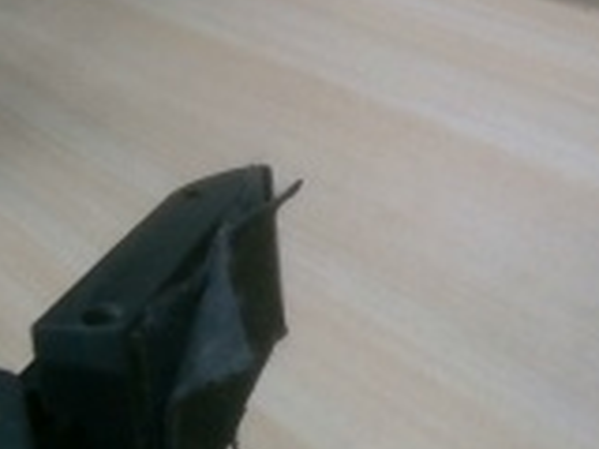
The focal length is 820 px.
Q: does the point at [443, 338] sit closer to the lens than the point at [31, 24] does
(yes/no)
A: Yes.
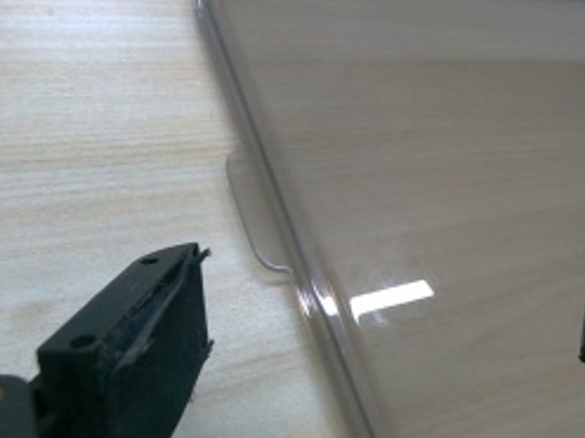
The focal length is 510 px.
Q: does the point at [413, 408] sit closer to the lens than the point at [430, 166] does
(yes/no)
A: Yes.
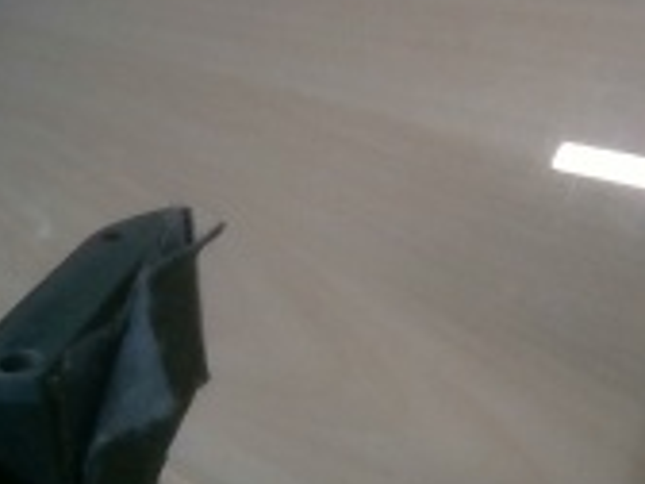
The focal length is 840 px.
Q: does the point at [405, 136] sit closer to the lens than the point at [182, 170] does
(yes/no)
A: Yes.
